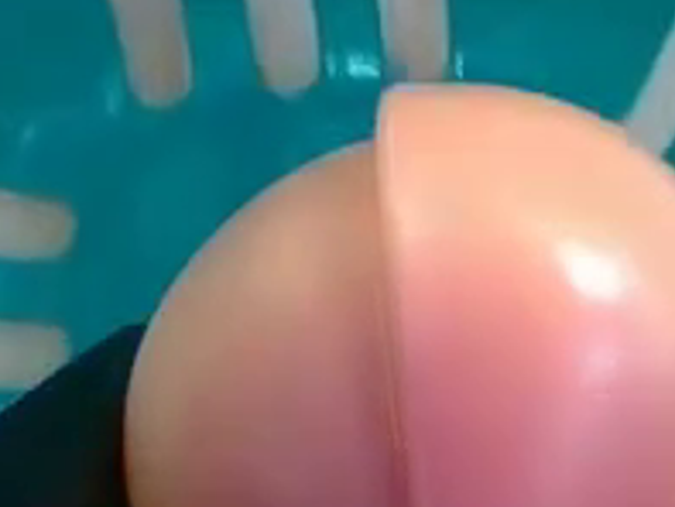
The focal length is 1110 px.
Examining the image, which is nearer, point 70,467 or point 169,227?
point 70,467

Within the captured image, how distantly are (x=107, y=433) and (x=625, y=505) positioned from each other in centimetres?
3.6

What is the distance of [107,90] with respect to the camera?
0.230m

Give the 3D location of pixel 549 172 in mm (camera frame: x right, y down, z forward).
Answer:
(15, -6, 81)

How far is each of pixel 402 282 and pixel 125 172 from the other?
0.162m

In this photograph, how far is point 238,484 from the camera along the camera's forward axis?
0.248ft

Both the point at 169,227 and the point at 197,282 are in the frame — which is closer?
the point at 197,282

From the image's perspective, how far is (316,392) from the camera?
75mm

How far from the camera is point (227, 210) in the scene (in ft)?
0.738

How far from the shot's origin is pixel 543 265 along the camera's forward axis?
7.6 centimetres

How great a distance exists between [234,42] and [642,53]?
0.085 meters

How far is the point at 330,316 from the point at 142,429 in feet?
0.056

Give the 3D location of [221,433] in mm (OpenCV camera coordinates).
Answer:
(-8, 12, 77)

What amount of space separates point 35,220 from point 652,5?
126 mm

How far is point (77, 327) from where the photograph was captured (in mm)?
221

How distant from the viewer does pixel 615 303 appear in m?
0.076

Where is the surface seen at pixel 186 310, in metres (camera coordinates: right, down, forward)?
(-0.011, 0.004, 0.083)

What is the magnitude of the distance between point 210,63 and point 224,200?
0.029 meters

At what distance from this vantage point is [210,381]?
0.256 feet

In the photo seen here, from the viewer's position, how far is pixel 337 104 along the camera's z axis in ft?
0.745
